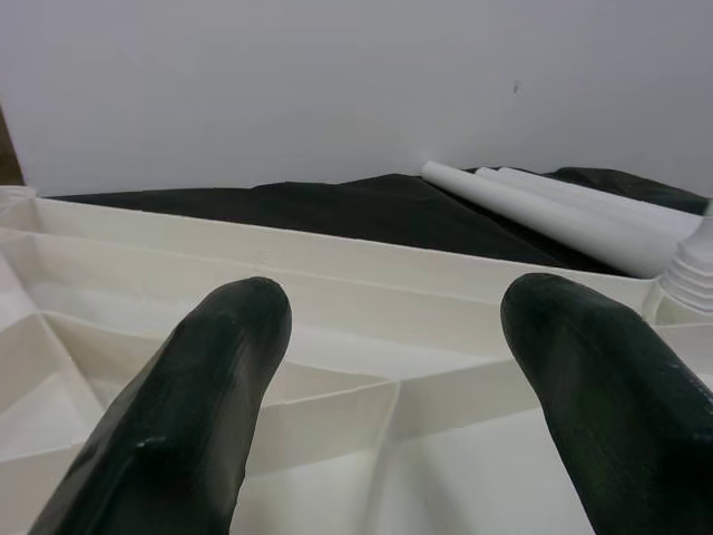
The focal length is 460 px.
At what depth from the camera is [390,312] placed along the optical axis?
0.246m

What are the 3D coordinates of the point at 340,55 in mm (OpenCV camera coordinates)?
(-21, -220, 468)

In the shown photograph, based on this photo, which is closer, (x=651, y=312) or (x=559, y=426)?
(x=559, y=426)

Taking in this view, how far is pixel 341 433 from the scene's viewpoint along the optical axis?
0.161 metres

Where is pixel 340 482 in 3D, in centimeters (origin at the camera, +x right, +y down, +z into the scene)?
(-0.7, 7.3, 15.3)

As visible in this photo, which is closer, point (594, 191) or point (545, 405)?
point (545, 405)

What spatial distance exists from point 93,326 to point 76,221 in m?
0.160

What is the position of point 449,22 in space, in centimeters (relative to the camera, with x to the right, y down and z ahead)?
(9.7, -26.7, 49.2)

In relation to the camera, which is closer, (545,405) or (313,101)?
(545,405)

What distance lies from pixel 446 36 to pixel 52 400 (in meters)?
0.493

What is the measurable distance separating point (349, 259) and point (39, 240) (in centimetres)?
20.5

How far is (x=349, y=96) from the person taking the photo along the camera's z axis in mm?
487

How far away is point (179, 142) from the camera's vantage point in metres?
0.451

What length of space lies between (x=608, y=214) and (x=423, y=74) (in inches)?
9.92

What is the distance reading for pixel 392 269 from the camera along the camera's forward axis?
0.283 meters

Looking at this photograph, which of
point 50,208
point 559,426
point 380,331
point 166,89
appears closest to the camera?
point 559,426

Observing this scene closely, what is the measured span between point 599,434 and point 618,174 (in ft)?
2.022

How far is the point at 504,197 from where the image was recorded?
43.6cm

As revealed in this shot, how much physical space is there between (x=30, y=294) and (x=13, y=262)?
0.035 m

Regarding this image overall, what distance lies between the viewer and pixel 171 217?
1.071 feet

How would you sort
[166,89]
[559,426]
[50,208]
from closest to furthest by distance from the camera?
[559,426], [50,208], [166,89]

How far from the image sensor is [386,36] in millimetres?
475

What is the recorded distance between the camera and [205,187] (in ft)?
1.554
